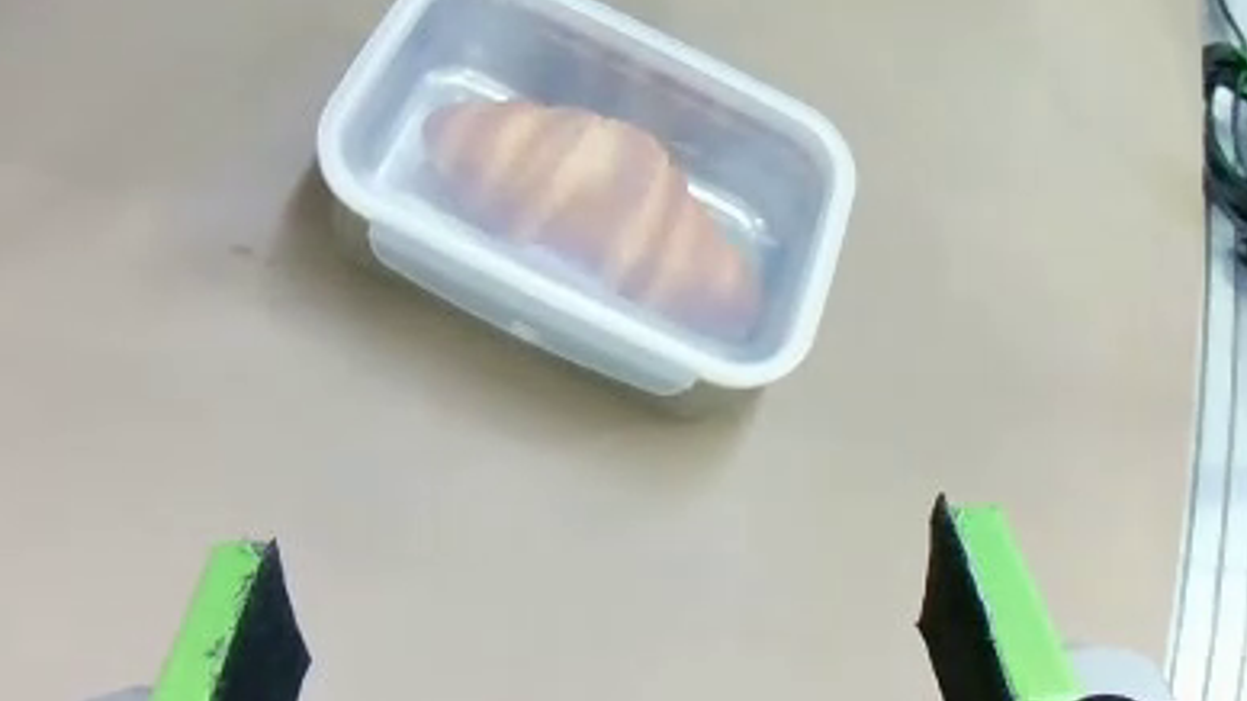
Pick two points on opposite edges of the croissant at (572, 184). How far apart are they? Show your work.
True size ≈ 14.9 cm
Edge pixels: (437, 112), (761, 284)
Apparent size = √((761 - 437)² + (284 - 112)²) = 367 px
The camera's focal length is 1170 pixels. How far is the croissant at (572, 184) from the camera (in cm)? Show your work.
Distance from the camera = focal length × true size / apparent size = 1170 × 14.9 / 367 = 47.5 cm
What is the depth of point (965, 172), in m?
0.564
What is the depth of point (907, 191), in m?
0.545
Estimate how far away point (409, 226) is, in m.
0.391
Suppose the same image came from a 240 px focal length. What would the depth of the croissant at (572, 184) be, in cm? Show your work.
Distance from the camera = focal length × true size / apparent size = 240 × 14.9 / 367 = 9.7 cm
